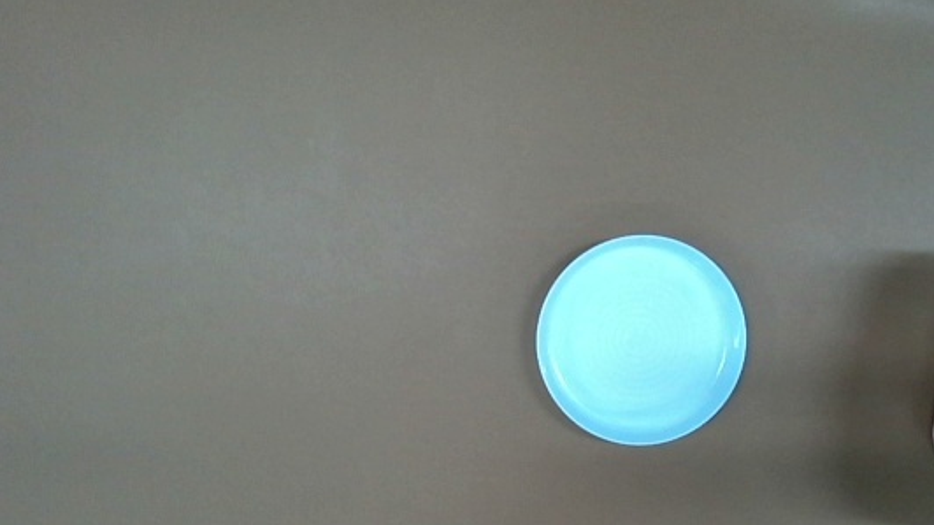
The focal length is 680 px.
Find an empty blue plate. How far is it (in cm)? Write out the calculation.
Location: (641, 341)
Opposite edges: (536, 340), (747, 340)
Span in the image = 747 - 536 = 211 px
Real span ~ 18.8 cm
Distance from the camera = focal length * real span / span in the image = 680 * 18.8 / 211 = 60.6 cm
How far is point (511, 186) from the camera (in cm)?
60.2
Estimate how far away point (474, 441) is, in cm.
62.5
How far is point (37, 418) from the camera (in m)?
0.609
